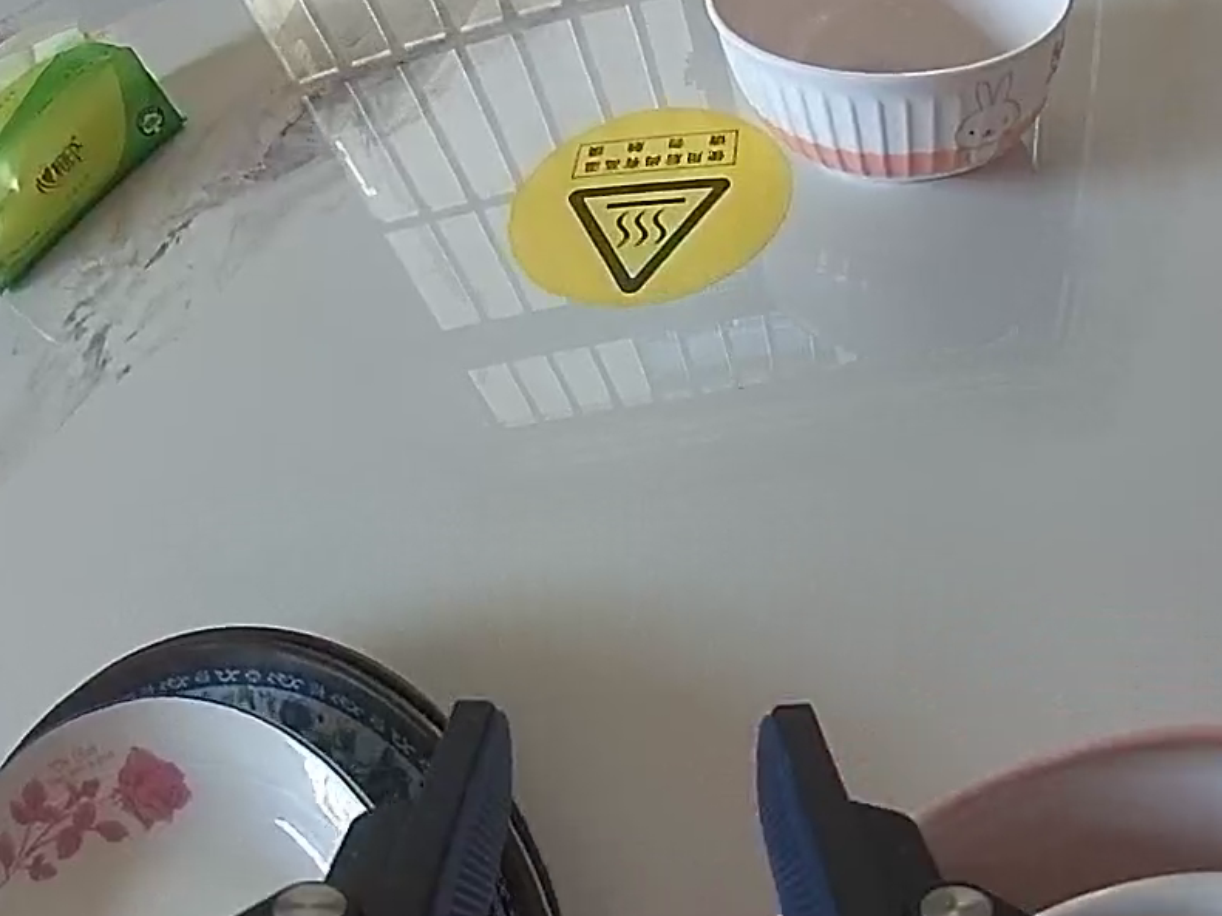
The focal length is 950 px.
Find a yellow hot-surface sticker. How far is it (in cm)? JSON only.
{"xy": [649, 204], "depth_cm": 30.6}
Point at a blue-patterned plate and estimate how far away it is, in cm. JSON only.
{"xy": [366, 720], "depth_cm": 19.7}
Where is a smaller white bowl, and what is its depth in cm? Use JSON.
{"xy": [898, 30], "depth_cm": 29.9}
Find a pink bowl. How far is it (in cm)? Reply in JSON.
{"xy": [1113, 811], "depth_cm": 11.5}
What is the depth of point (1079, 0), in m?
0.319
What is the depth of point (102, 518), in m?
0.297
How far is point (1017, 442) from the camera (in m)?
0.230
